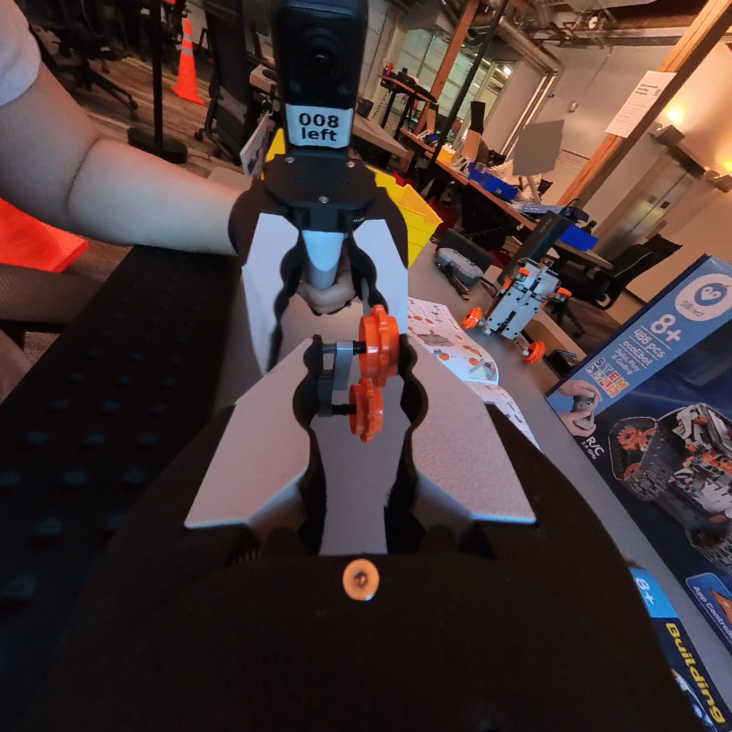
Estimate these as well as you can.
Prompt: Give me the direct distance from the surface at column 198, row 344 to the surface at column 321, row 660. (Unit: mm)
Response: 237

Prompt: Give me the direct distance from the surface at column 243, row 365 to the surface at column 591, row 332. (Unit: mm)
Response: 4018

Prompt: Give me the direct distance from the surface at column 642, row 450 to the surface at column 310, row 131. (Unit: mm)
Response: 420

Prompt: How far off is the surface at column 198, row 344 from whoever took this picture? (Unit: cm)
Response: 23.6

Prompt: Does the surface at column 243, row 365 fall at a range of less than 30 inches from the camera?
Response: Yep.

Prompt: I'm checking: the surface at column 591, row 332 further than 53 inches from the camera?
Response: Yep.

